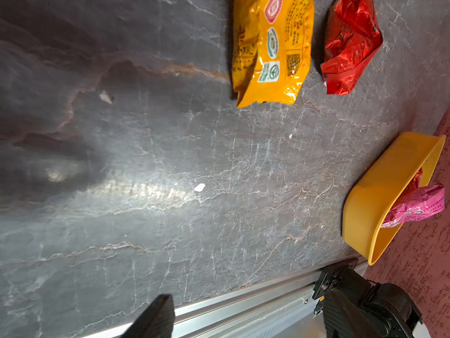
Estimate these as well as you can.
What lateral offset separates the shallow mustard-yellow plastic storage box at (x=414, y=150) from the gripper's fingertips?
right by 28 centimetres

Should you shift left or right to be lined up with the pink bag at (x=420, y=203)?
right

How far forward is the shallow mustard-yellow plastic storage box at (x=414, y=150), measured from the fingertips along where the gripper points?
29 centimetres

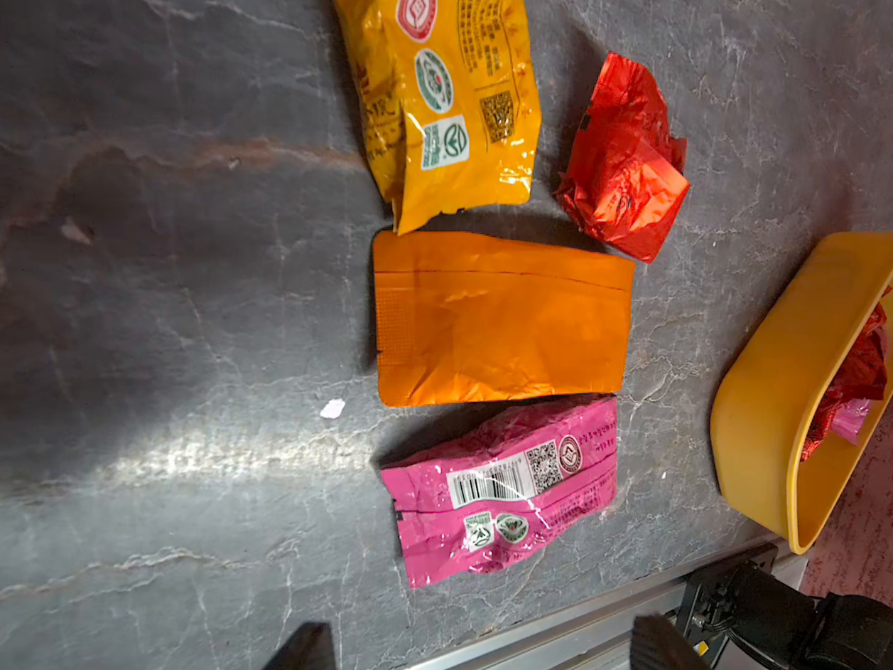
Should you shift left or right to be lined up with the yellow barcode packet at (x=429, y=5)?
left

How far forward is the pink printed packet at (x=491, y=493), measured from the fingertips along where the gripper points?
8 centimetres

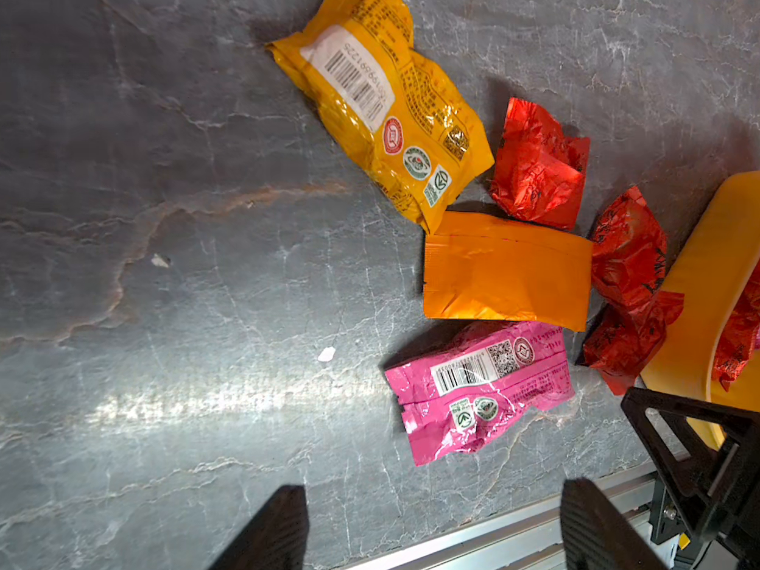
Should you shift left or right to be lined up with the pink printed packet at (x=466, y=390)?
right

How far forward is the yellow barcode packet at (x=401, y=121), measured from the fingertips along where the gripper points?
13 centimetres

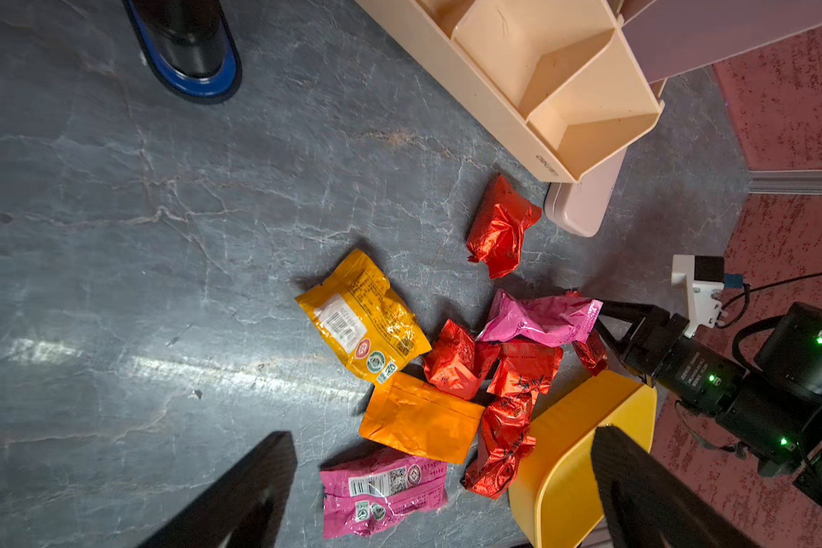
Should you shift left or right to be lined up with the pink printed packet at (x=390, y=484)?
left

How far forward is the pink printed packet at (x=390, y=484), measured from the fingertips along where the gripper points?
9 centimetres

